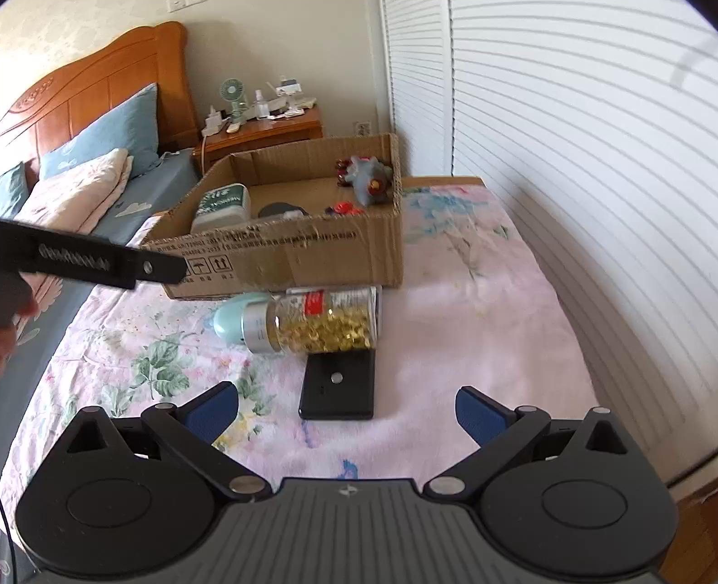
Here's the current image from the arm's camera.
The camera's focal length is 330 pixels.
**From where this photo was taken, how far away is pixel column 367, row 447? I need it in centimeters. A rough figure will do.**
20 cm

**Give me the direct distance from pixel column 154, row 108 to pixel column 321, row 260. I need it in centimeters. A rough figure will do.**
127 cm

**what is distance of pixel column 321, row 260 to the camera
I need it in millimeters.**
285 mm

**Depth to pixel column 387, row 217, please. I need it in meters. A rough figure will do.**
0.25 m

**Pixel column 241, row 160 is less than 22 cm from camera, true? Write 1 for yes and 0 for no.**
0

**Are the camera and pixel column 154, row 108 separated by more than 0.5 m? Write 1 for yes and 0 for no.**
1

